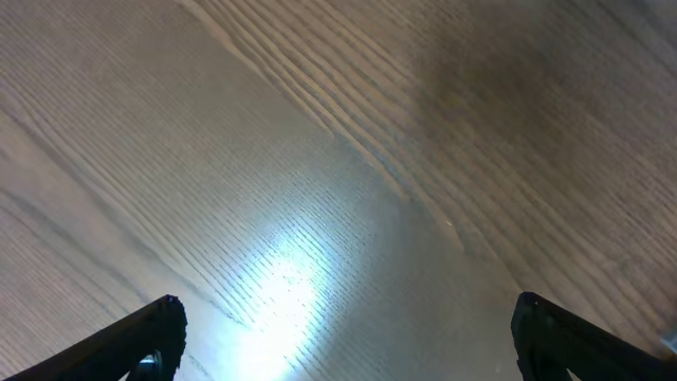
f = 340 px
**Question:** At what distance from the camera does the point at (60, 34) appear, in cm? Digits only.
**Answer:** 31.5

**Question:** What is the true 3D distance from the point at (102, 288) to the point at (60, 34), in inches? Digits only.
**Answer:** 9.6

